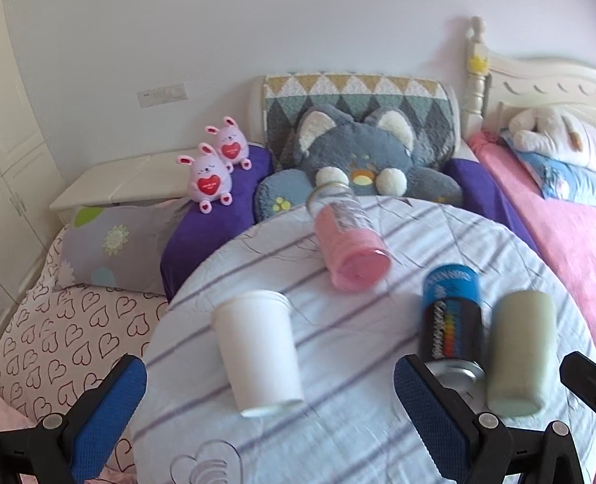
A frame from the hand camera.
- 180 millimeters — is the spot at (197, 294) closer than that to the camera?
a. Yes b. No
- b
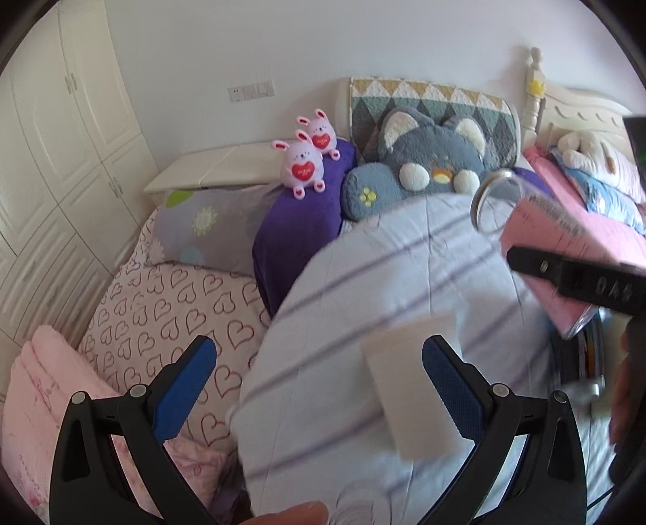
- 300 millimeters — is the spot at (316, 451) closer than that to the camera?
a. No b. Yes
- b
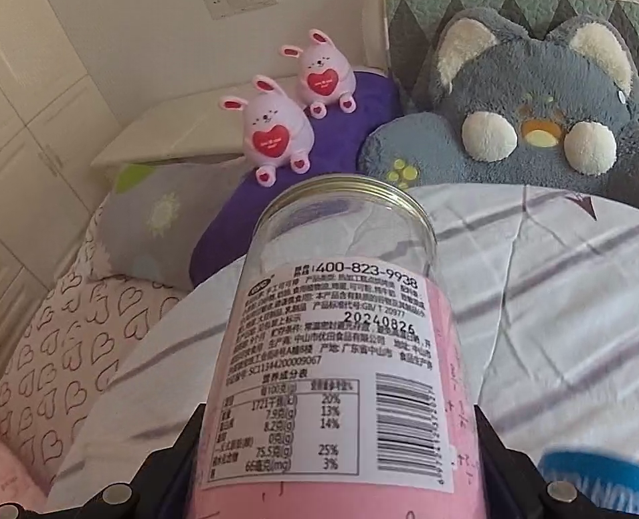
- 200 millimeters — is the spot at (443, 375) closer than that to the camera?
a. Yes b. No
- a
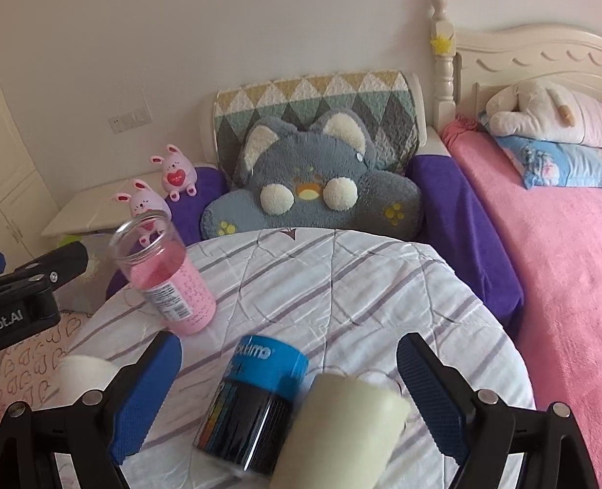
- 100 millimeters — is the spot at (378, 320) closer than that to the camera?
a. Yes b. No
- b
